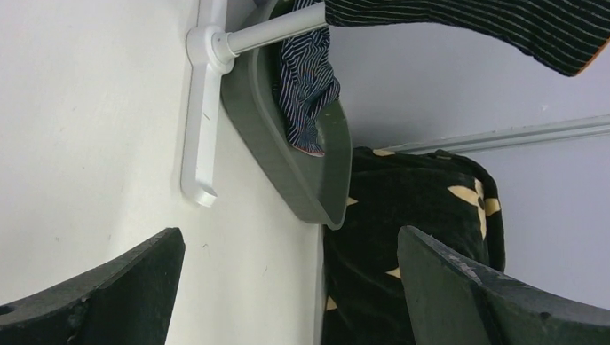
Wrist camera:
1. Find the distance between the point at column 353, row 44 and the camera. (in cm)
~69.0 cm.
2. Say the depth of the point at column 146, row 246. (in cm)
~12.0 cm.
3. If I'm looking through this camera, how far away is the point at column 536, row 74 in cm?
~72.8 cm.
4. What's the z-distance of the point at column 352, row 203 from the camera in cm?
~71.8 cm.
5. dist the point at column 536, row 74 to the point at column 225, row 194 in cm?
~62.9 cm.
